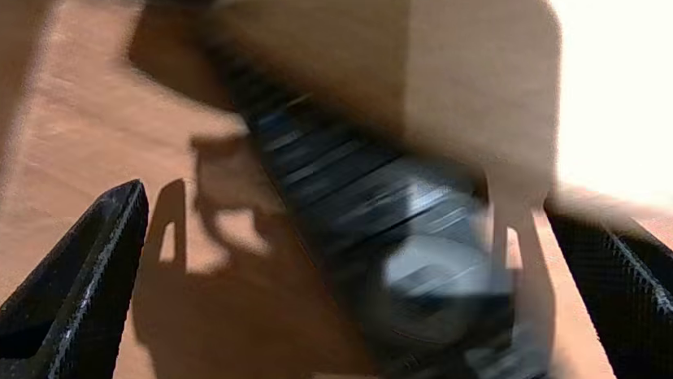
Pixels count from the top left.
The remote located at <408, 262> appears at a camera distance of 14.7 cm.
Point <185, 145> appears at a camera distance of 17.0 cm.
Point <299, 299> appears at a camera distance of 17.2 cm.
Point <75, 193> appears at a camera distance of 17.4 cm.
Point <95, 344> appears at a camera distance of 7.5 cm.
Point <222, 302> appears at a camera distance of 17.4 cm.
